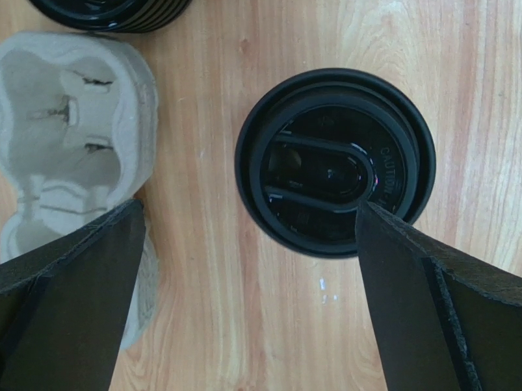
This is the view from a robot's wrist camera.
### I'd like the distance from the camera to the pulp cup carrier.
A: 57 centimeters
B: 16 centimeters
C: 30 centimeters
C

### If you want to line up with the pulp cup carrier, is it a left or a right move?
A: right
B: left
B

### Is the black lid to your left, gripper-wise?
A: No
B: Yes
A

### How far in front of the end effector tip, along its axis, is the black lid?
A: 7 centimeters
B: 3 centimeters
B

